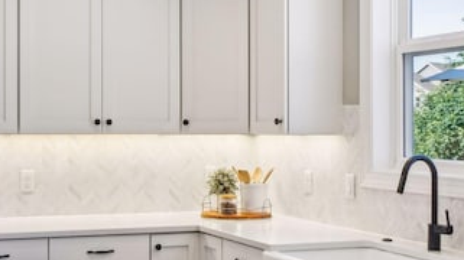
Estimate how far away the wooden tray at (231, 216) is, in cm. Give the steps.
Endpoints: (200, 214), (272, 215)
Physical size: about 37.2 cm
Size in the image = sqrt((272 - 200)^2 + (215 - 214)^2) = 72 px
Focal length: about 840 px
Depth = focal length * physical size / size in the image = 840 * 37.2 / 72 = 434.0 cm
